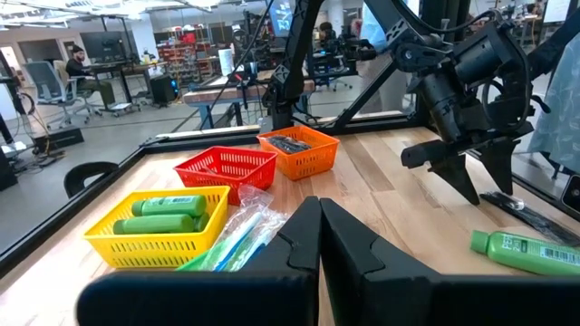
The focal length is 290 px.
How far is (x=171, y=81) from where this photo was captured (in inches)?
166.43

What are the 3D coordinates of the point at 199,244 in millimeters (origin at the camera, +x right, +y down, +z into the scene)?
(-104, 89, 331)

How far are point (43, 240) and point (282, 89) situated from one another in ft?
1.680

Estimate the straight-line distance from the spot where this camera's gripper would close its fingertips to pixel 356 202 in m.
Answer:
0.353

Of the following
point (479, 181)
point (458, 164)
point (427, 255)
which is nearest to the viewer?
point (427, 255)

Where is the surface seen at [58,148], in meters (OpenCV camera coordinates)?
(-2.705, -0.193, 3.365)

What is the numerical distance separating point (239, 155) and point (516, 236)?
1.407ft

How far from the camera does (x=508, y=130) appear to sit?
1.281ft

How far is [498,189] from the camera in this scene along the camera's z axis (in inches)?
17.25

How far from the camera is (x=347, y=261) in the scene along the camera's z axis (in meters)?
0.068

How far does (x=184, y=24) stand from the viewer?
411.0 cm

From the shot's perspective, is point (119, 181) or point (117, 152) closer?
point (119, 181)

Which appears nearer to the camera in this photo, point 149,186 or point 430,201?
point 430,201

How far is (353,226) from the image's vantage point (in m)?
0.079

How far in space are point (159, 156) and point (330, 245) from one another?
2.400 feet

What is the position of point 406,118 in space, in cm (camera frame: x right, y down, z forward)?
(29.7, -12.3, 76.1)

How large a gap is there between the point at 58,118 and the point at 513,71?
187.47 inches

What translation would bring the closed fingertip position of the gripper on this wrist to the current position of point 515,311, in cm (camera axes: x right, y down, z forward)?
(1.7, -0.1, -7.4)

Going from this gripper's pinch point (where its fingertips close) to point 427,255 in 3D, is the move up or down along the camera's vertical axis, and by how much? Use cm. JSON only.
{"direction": "down", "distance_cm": 8.3}

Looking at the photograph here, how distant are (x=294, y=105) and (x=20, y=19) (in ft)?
15.526

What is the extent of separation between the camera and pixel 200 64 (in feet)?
13.838

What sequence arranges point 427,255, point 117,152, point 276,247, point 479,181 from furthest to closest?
1. point 117,152
2. point 479,181
3. point 427,255
4. point 276,247

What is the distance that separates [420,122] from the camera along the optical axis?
0.735 m

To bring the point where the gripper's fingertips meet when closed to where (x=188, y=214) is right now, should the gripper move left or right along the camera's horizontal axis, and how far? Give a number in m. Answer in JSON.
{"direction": "left", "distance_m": 0.143}

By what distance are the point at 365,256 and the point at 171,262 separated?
1.107 feet

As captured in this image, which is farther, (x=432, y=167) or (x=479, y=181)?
(x=479, y=181)

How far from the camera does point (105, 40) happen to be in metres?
3.942
